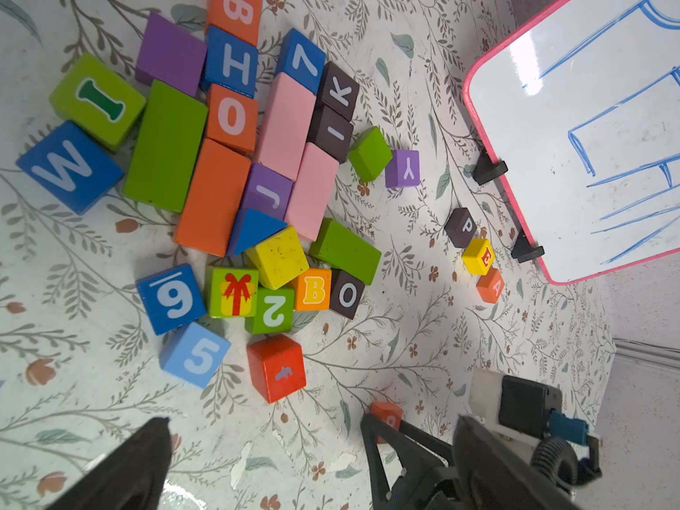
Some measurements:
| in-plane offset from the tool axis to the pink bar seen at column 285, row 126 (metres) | left: 0.023, then up: 0.075 |
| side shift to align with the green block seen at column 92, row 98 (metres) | left: 0.105 |
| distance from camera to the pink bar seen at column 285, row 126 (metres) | 0.200 |
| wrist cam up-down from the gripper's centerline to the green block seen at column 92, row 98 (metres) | up: 0.090 |
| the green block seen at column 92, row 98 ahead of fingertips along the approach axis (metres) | 0.095 |
